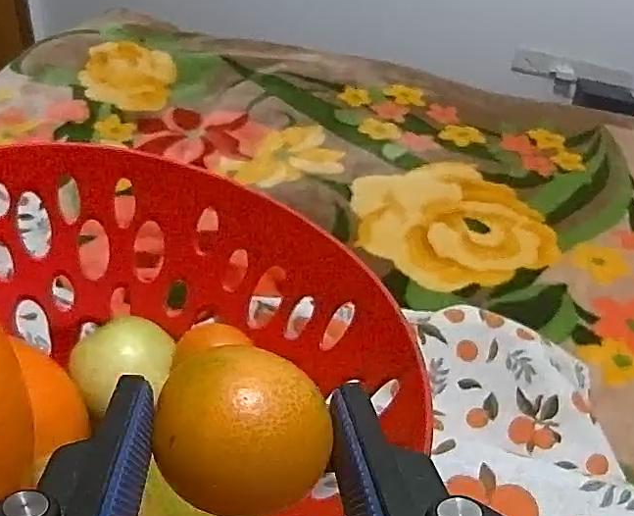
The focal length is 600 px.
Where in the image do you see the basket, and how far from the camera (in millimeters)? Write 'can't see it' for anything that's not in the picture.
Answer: (394, 364), 182 millimetres
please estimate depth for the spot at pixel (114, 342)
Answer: approx. 230 millimetres
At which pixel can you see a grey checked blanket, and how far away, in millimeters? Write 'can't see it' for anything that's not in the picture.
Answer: can't see it
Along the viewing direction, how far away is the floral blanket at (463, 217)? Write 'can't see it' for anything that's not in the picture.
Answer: approx. 860 millimetres
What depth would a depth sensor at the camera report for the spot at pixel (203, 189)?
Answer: approx. 257 millimetres
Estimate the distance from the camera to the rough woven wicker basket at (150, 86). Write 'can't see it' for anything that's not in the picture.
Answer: can't see it
